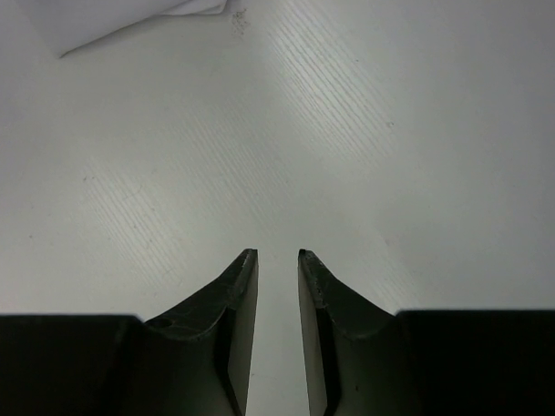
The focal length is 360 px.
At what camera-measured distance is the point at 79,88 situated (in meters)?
0.293

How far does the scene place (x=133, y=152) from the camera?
28.5 centimetres

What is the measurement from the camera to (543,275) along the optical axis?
0.803 ft

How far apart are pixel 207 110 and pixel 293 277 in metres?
0.144

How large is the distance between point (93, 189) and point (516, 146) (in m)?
0.320

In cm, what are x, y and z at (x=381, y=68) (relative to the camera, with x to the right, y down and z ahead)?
(7.6, -10.2, 26.1)

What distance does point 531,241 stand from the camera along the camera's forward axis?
24.6 centimetres

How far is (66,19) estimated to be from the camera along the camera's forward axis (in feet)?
0.968

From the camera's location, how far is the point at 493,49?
25.1 centimetres

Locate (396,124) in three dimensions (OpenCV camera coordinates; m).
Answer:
(0.086, -0.061, 0.259)

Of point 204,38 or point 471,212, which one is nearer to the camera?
point 471,212

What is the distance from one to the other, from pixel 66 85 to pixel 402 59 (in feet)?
0.879

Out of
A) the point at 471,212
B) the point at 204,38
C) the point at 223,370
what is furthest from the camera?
the point at 204,38

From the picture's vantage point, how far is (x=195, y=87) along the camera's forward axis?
10.98 inches

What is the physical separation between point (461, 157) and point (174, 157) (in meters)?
0.213

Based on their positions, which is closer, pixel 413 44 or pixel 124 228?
pixel 413 44

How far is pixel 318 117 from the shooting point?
0.872 feet

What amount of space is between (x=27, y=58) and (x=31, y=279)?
187 mm

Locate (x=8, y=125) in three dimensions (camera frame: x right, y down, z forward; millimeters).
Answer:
(-229, -71, 301)

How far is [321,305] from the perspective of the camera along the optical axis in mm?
86

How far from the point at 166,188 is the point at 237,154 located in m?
0.063

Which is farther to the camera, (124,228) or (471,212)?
(124,228)

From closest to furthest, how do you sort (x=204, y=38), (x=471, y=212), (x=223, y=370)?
(x=223, y=370) < (x=471, y=212) < (x=204, y=38)
